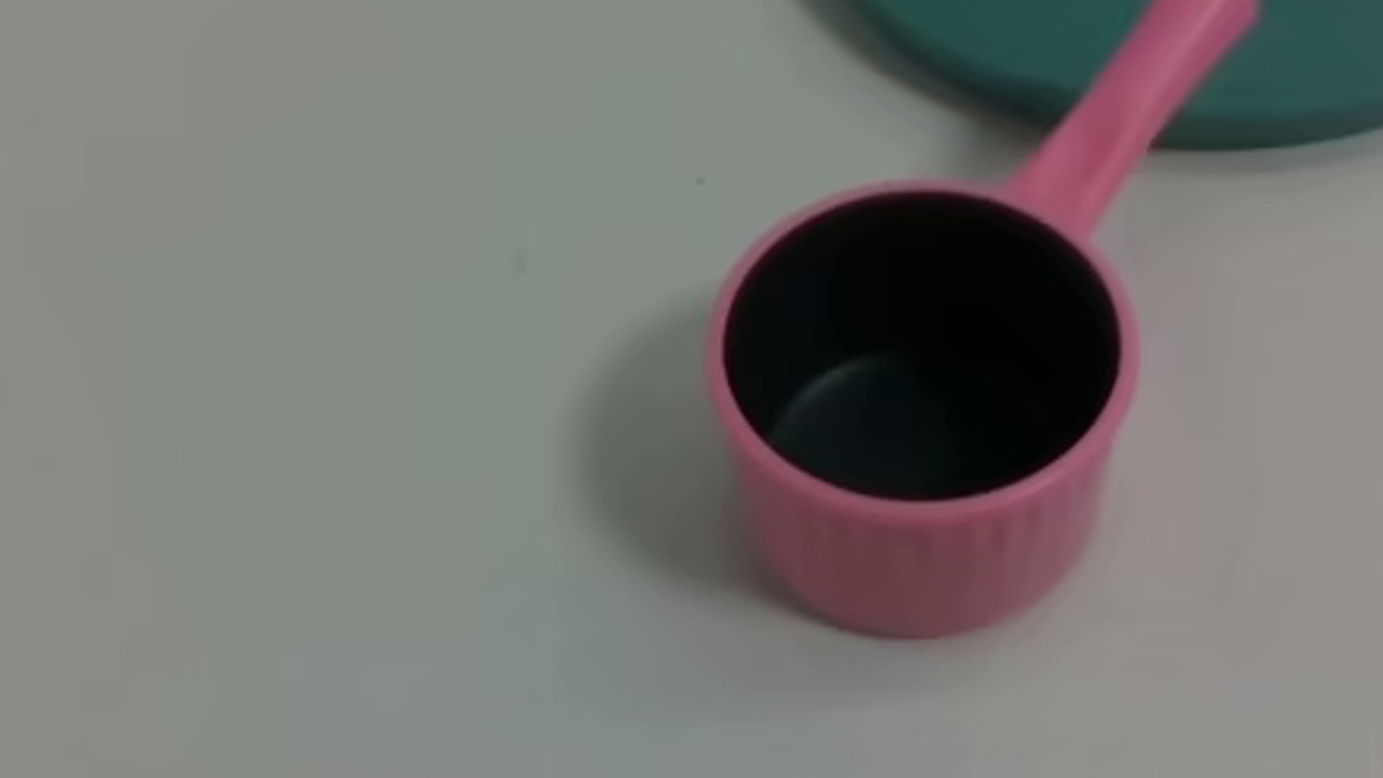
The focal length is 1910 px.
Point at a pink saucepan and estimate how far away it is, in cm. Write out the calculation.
Location: (921, 344)
Edge pixels: (795, 217), (1137, 326)
Apparent size = √((1137 − 795)² + (326 − 217)²) = 359 px
True size ≈ 7.5 cm
Distance from the camera = focal length × true size ÷ apparent size = 1910 × 7.5 ÷ 359 = 39.9 cm
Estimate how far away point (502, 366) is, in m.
0.481
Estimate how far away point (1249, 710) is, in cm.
40.3
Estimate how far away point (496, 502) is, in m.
0.454
